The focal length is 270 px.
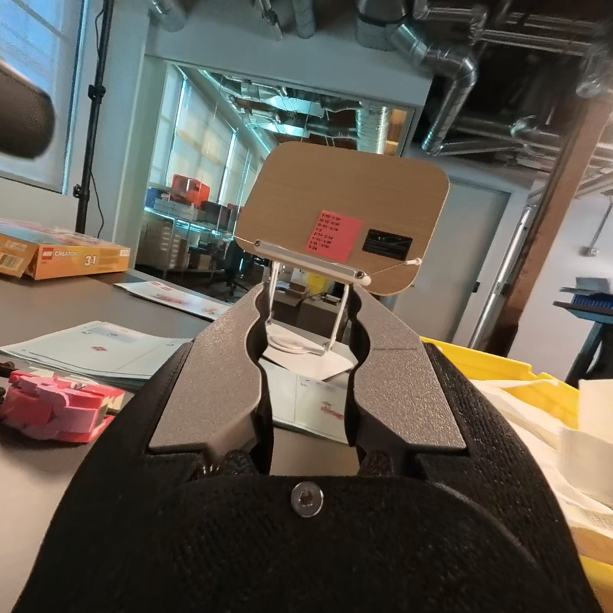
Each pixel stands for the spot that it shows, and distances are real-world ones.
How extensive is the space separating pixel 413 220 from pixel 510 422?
303mm

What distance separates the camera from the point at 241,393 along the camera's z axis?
0.075m

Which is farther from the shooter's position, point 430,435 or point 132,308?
point 132,308

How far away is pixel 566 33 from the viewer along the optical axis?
82.73 inches

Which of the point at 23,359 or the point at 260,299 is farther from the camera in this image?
the point at 23,359

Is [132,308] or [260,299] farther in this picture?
[132,308]

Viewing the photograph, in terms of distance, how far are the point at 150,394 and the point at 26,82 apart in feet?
0.324

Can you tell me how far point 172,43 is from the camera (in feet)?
9.421

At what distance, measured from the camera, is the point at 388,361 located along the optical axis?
85 millimetres

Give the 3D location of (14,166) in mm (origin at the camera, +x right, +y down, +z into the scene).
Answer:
(-2660, -1272, 2550)

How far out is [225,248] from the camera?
193.78 inches

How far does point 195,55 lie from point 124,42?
0.707 meters

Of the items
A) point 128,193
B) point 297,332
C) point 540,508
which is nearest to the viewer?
point 540,508

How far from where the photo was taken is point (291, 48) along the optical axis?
8.709 ft

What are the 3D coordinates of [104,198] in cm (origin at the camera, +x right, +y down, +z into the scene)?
(-223.8, -118.6, 308.8)

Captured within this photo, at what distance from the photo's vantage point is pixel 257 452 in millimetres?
224

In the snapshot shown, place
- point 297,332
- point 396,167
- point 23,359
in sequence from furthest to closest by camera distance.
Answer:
point 297,332 → point 396,167 → point 23,359

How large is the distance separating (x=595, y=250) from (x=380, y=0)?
421.9 centimetres

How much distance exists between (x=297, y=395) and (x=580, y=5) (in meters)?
3.593

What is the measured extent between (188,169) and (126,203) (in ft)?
5.424

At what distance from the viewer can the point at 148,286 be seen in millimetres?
614

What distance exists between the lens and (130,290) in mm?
540

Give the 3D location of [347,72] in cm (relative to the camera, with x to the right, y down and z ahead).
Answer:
(39.1, -217.2, 258.4)
